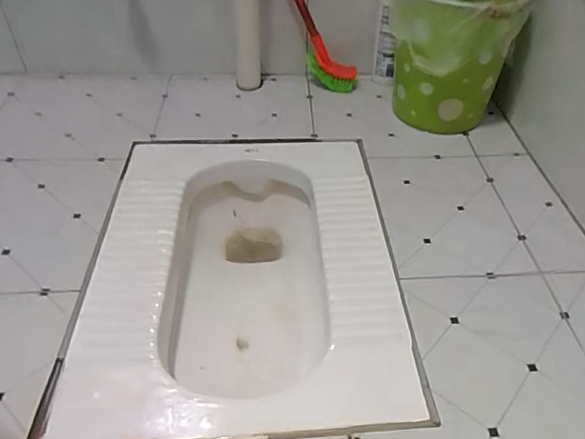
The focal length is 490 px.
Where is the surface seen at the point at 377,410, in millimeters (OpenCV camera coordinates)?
(95, 211, 532)

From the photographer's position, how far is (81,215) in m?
0.785

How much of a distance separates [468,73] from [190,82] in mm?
584

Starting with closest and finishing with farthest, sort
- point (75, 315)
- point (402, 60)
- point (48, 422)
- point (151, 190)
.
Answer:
point (48, 422) < point (75, 315) < point (151, 190) < point (402, 60)

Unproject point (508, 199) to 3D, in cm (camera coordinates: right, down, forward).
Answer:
(36.4, -3.3, 80.7)

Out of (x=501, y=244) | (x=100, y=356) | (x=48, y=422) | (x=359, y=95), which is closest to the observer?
(x=48, y=422)

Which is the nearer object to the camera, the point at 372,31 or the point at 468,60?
the point at 468,60

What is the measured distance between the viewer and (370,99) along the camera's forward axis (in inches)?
42.59

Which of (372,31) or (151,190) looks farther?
(372,31)

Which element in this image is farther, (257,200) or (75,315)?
(257,200)

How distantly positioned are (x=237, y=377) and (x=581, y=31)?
0.866m

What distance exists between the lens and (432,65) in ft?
2.911

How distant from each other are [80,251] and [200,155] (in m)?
0.297

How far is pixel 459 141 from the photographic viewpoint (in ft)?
3.108

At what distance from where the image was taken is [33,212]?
81.0 cm

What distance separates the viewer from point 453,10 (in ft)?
2.571

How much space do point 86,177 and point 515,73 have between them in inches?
32.02

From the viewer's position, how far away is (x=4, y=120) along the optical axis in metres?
1.026

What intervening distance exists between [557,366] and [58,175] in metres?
0.823

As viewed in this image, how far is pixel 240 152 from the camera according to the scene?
936mm

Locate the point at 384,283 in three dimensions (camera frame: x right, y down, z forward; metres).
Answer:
(0.129, 0.089, 0.678)

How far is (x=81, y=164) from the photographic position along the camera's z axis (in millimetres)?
911

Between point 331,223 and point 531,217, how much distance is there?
32.3cm
